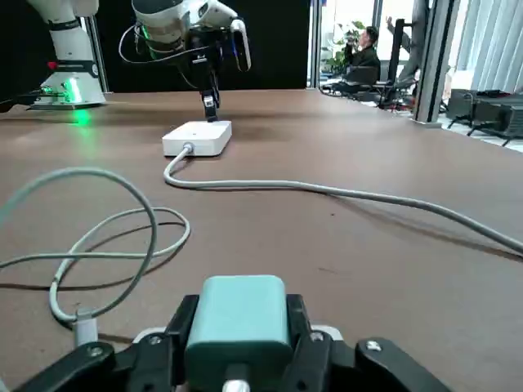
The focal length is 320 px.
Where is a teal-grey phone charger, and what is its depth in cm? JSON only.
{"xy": [240, 328], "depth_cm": 11.7}
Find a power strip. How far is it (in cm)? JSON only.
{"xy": [207, 138], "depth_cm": 46.6}
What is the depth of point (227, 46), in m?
0.619
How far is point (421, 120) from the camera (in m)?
0.703
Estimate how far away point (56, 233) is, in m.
0.259
